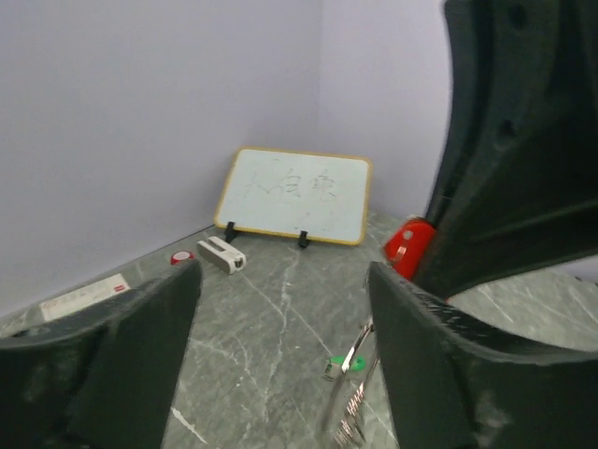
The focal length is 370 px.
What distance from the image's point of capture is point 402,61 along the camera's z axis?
29.91 inches

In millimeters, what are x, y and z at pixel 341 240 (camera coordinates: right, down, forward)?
(82, 26, 695)

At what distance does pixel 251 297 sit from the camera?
22.79 inches

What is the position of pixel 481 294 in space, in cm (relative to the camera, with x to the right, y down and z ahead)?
(29.8, 10.9, 59.1)

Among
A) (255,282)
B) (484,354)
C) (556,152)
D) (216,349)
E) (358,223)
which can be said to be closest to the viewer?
(484,354)

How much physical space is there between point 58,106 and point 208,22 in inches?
11.74

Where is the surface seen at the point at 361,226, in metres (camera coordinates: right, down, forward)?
(0.121, 0.000, 0.707)

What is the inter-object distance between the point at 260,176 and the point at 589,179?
2.263ft

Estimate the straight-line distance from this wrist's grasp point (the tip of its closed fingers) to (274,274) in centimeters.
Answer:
49.3

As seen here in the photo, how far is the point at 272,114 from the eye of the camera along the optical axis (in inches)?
33.31

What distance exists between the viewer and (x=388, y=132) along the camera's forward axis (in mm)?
836

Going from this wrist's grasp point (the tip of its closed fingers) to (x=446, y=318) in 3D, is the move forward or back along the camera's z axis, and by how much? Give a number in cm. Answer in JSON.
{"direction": "back", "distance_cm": 6.0}

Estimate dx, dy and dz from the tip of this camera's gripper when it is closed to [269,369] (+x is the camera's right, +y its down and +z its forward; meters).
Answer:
(-0.037, 0.159, 0.305)

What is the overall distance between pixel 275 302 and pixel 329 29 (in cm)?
64.5

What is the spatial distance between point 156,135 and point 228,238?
231mm

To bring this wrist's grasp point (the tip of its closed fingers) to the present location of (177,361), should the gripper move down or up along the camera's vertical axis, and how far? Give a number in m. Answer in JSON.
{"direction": "down", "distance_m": 0.027}

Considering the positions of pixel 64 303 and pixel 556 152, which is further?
pixel 64 303

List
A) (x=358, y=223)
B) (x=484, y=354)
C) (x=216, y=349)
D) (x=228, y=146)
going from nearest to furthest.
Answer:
(x=484, y=354) → (x=216, y=349) → (x=358, y=223) → (x=228, y=146)

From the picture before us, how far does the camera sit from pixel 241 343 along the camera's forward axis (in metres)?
0.494

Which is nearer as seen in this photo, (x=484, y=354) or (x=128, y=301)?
(x=484, y=354)

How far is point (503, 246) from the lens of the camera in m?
0.143

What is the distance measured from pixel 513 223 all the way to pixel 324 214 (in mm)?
590

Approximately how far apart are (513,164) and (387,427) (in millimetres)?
356

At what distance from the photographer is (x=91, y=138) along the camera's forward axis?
1.895 feet

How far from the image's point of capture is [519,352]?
6.6 cm

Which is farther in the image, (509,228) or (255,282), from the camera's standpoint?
(255,282)

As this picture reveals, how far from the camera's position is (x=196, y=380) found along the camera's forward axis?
1.442 feet
